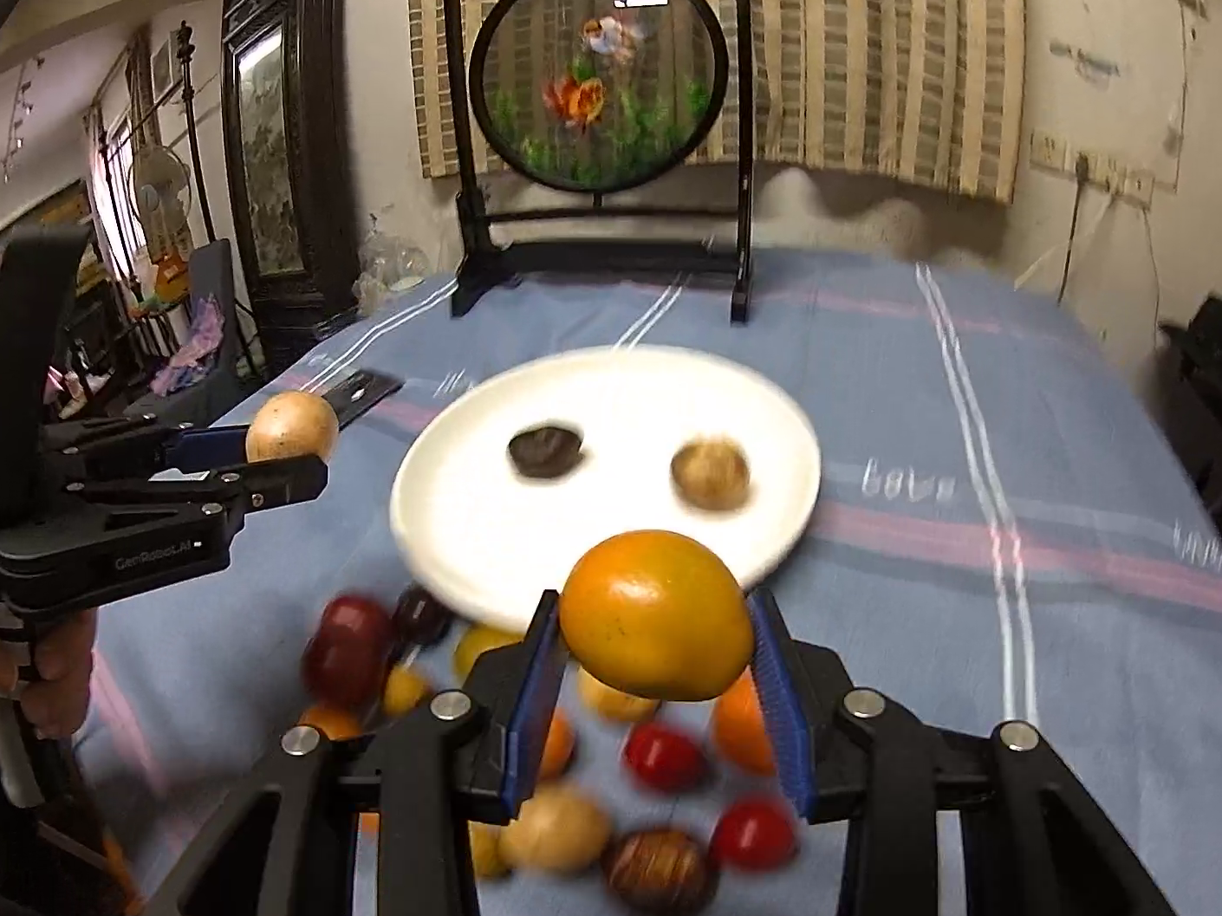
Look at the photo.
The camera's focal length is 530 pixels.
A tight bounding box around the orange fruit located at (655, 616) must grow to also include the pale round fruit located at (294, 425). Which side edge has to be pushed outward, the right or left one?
left
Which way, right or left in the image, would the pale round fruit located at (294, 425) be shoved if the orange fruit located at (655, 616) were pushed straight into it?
left
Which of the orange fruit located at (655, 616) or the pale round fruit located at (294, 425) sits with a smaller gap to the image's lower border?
the orange fruit
